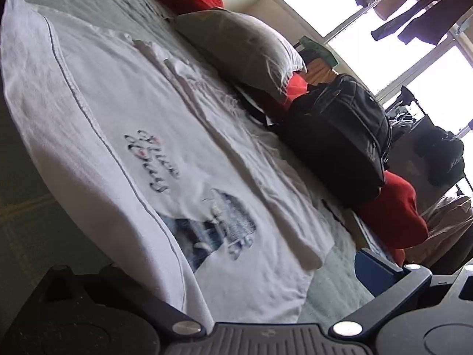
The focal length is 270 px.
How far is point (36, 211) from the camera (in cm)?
11.5
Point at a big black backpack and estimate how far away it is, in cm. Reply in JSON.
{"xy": [337, 129], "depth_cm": 64.1}
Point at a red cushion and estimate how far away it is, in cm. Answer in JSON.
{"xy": [392, 216], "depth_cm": 88.0}
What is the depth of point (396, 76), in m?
2.277
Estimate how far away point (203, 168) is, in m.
0.293
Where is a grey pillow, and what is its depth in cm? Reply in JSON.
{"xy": [245, 48], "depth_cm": 73.1}
